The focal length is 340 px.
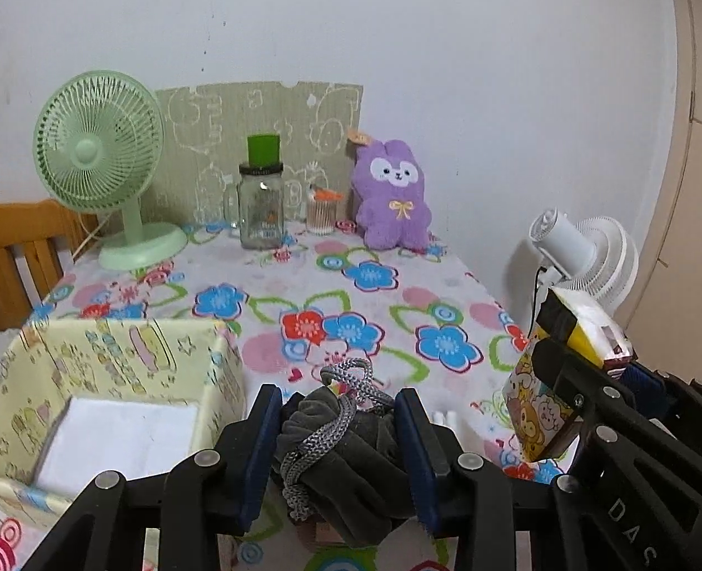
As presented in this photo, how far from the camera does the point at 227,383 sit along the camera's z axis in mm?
206

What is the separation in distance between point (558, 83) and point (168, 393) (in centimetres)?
96.7

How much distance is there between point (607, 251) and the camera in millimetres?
612

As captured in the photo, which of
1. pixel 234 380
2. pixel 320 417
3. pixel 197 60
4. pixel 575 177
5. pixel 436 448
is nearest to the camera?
pixel 436 448

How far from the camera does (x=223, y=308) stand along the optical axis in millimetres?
411

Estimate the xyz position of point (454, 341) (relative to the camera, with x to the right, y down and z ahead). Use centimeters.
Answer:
(12.4, 6.6, 39.1)

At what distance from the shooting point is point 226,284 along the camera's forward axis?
460 mm

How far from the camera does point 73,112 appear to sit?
298 mm

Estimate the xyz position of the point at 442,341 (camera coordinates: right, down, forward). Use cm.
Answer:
(10.8, 6.5, 38.9)

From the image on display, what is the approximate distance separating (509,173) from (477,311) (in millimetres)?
463

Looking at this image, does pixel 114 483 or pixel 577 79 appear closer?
pixel 114 483

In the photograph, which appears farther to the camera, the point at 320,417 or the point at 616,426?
the point at 320,417

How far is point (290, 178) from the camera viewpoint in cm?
65.0

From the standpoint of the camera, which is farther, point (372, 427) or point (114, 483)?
point (372, 427)

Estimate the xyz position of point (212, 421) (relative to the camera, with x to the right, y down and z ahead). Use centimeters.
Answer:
(-7.5, 7.3, 16.5)

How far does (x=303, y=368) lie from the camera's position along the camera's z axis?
13.16 inches

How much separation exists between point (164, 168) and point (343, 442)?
0.664 meters

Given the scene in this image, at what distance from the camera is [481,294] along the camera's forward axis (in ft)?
1.624

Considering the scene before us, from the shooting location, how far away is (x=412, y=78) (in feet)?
1.922

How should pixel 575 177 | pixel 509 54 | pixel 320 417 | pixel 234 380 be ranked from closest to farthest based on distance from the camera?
1. pixel 320 417
2. pixel 234 380
3. pixel 509 54
4. pixel 575 177

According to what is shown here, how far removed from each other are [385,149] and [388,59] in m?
0.190

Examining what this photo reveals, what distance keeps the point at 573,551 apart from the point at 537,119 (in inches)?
34.33

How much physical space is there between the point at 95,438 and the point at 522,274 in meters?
0.999
